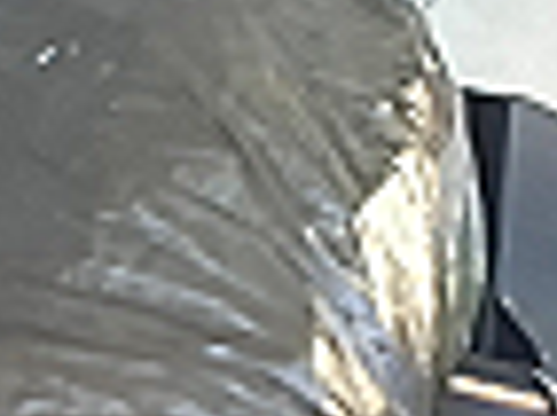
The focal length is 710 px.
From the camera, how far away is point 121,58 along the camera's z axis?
0.16 m

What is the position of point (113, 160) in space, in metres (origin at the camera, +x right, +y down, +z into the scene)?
(-0.034, -0.010, 0.143)

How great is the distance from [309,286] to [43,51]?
0.294 ft

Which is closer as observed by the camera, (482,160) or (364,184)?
(364,184)

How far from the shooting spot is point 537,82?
1145 mm

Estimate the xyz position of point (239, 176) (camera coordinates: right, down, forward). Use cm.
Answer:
(-0.8, -0.6, 14.2)

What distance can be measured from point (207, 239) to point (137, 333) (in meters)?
0.02

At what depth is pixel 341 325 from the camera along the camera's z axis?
0.435 ft

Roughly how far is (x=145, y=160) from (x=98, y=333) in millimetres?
38

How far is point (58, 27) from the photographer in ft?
0.57

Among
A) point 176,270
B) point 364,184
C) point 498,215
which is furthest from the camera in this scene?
point 498,215

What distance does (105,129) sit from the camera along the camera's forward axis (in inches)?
5.87

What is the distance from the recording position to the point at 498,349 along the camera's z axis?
643 mm

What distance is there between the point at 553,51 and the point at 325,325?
1145 mm

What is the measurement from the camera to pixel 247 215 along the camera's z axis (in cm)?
13.8

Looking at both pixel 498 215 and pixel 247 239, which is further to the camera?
pixel 498 215

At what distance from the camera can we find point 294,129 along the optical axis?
15.5 centimetres

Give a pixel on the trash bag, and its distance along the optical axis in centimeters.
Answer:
(90, 215), 13.4 centimeters
